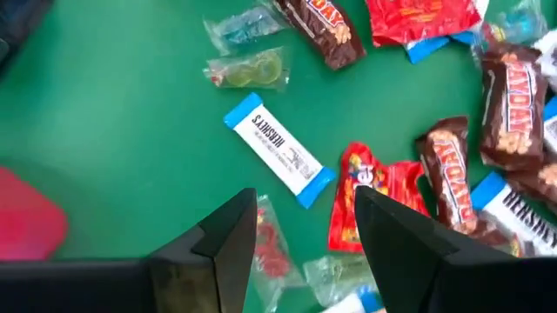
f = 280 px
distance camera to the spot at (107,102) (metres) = 0.242
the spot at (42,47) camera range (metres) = 0.258
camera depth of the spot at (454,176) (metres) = 0.190
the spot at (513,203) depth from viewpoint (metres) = 0.199
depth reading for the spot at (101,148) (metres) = 0.235
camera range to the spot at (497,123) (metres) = 0.200
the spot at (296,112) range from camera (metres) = 0.230
